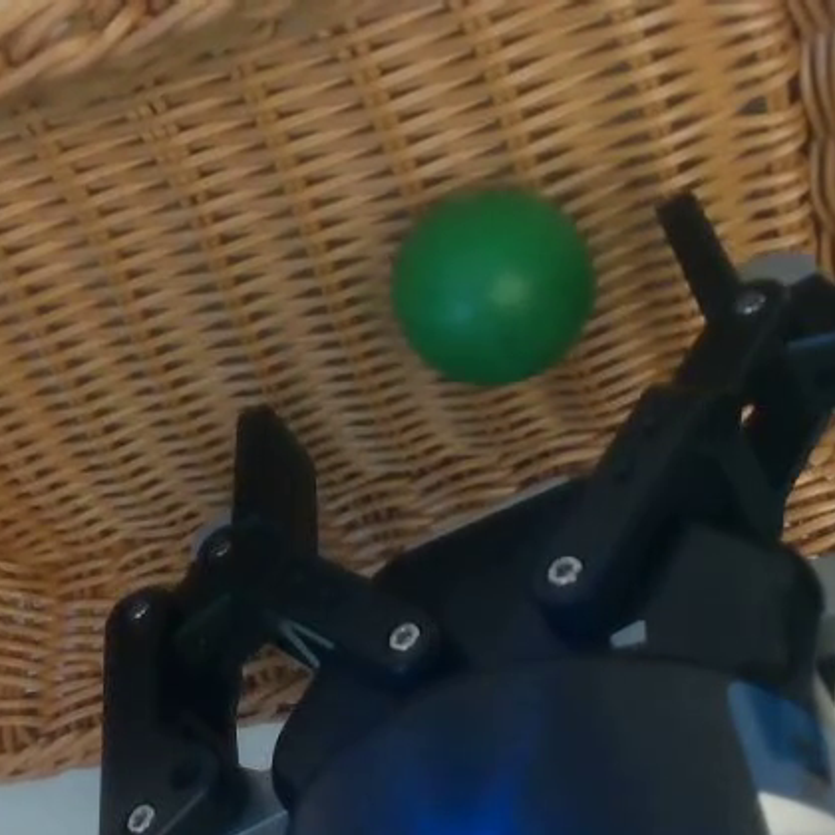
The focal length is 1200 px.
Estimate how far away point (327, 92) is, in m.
0.263
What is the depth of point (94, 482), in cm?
33.5
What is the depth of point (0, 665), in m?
0.346
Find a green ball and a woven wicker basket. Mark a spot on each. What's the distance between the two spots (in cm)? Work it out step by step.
Green ball: at (492, 273), depth ≈ 26.3 cm
Woven wicker basket: at (10, 247), depth ≈ 28.8 cm
Gap in the image plane ≈ 11.1 cm
Depth gap = 28.8 - 26.3 = 2.5 cm
Distance = √(gap in the image plane² + depth gap²) = √(11.1² + 2.5²) = 11.4 cm
